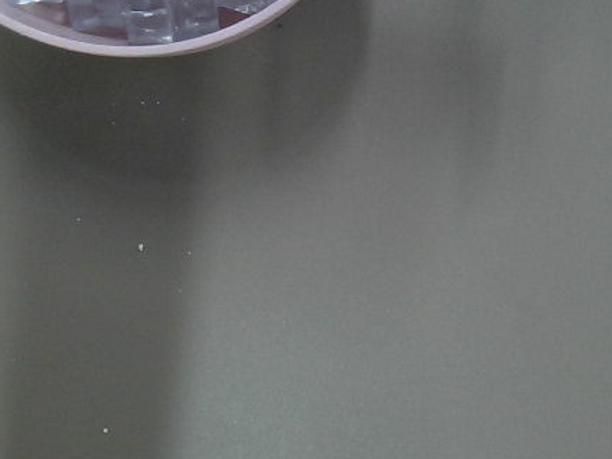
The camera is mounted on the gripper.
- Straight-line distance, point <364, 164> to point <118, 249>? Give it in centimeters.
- The distance is about 13.4 centimeters.
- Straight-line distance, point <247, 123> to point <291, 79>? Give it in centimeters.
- The distance is about 3.2 centimeters.
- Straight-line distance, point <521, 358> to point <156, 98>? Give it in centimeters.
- The distance is about 23.0 centimeters.
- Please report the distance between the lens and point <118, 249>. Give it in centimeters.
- 33.4 centimeters.
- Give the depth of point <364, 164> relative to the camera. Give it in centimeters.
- The camera is 33.0 centimeters from point <364, 164>.
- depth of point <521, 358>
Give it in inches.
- It's roughly 13.2 inches from the lens.
